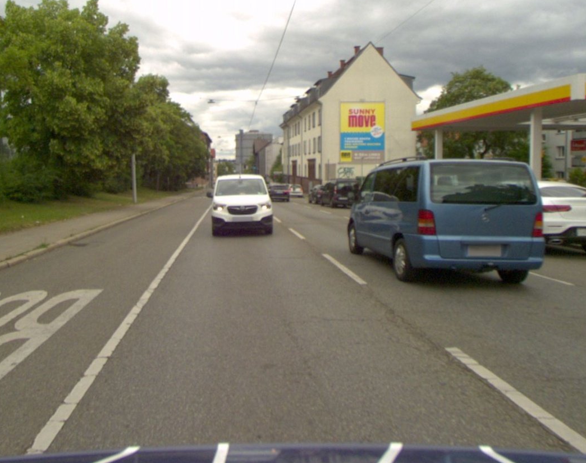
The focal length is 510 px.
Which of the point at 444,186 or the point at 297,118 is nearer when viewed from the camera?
the point at 444,186

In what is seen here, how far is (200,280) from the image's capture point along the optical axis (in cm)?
887

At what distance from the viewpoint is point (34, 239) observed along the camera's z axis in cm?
1345

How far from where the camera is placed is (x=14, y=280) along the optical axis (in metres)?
8.81

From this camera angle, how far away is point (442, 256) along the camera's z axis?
6647 mm

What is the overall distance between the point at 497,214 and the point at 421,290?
137 cm

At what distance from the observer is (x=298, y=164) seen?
256 ft

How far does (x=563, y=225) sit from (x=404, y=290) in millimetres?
2639

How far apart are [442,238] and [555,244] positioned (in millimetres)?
1265

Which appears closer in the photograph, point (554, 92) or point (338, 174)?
point (554, 92)

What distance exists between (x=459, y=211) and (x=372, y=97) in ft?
173

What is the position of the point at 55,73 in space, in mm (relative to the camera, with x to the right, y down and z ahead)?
(-13410, -8848, 26457)

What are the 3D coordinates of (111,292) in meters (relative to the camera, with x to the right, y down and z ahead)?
(-2.90, 0.95, 7.81)

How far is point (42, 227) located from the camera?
16.5 m

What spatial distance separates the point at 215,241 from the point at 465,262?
8.86 meters

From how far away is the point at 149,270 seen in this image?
9.90m

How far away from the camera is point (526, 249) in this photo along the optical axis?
21.5 ft

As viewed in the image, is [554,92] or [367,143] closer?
[554,92]

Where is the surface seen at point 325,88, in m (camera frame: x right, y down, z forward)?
(3.36, -16.31, 58.08)

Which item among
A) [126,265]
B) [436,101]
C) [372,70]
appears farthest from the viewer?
[436,101]

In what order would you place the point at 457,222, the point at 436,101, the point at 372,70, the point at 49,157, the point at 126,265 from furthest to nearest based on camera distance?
the point at 436,101 → the point at 372,70 → the point at 49,157 → the point at 126,265 → the point at 457,222

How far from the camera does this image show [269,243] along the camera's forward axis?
14.6 metres

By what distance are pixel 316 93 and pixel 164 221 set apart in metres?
47.5
